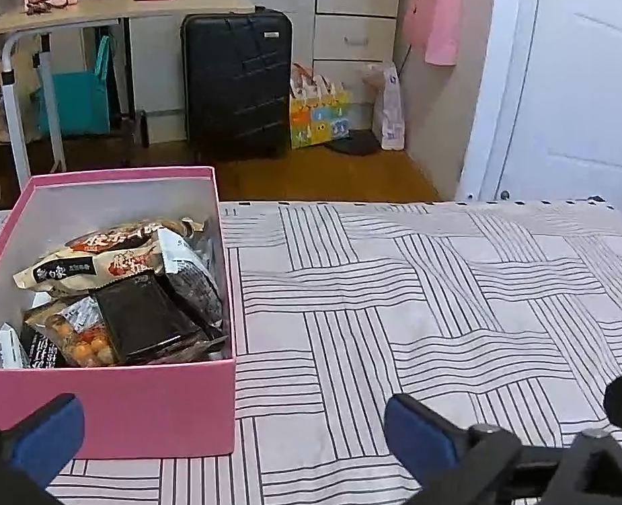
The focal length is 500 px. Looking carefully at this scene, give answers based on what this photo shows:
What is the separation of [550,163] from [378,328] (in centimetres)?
137.4

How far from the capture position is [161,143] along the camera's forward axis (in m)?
1.865

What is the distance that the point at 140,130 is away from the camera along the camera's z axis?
1801 mm

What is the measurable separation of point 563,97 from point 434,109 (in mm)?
484

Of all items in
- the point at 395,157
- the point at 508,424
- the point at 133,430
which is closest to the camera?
the point at 133,430

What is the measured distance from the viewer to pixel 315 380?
0.438 m

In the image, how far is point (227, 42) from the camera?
151.0cm

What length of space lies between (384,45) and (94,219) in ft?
5.582

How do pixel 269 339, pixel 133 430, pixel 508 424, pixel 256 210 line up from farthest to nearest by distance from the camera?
1. pixel 256 210
2. pixel 269 339
3. pixel 508 424
4. pixel 133 430

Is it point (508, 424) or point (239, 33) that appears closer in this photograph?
point (508, 424)

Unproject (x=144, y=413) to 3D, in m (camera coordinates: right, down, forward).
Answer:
(-0.112, 0.110, 0.316)

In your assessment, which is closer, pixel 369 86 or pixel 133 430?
pixel 133 430

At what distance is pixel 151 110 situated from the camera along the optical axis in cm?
177.7

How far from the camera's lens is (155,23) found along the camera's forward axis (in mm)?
1587

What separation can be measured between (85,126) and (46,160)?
0.162 m

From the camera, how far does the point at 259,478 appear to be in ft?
1.152

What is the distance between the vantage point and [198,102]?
160.2cm

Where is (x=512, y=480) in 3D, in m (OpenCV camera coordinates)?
(0.041, 0.043, 0.085)

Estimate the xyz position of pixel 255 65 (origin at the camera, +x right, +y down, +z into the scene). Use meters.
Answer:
(-0.170, -0.624, 1.587)

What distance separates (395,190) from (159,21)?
3.347 feet

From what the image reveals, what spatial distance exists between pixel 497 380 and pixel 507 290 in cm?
15.1

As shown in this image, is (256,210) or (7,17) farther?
(7,17)

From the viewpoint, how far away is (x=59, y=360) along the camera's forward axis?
0.393 meters
